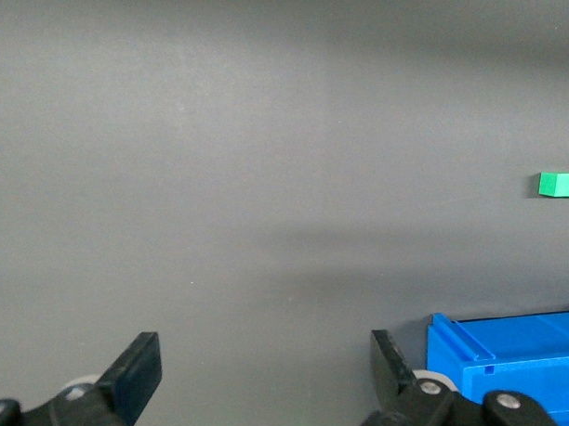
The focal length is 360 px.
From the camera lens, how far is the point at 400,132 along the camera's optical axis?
549 mm

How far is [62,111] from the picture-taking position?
0.517 meters

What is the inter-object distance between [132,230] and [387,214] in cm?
39.8

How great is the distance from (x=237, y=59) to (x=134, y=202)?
10.26 inches

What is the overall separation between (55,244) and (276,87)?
412 millimetres

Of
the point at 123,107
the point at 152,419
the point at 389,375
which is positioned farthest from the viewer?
the point at 152,419

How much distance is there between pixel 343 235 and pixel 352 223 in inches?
0.95

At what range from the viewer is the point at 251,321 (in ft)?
1.949

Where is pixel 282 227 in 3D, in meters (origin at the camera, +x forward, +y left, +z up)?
(0.567, 0.003, -0.024)

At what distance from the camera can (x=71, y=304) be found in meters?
0.572

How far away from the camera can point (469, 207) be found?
0.577 meters

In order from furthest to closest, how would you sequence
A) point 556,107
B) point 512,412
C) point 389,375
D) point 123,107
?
point 556,107, point 123,107, point 389,375, point 512,412

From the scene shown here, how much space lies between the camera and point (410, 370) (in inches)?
4.60

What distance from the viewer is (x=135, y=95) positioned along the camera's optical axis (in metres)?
0.518

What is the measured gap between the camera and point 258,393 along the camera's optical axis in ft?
2.033

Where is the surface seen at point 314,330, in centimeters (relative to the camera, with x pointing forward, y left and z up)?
(60.3, -5.1, -19.9)

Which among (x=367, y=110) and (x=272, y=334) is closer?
(x=367, y=110)

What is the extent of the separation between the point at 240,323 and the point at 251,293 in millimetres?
56

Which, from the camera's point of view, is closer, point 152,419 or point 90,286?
point 90,286

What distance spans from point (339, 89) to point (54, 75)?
40.5 cm

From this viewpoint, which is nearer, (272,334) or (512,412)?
(512,412)

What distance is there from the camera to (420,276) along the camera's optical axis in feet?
1.952

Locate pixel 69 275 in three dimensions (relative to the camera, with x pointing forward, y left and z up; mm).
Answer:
(562, 337, -98)
